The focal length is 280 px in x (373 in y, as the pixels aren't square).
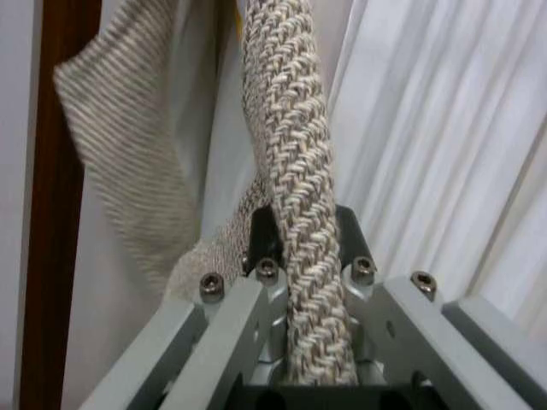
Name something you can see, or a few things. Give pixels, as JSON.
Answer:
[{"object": "garment", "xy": [296, 154]}, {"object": "white curtain", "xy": [444, 154]}]

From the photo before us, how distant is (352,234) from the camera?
111 mm
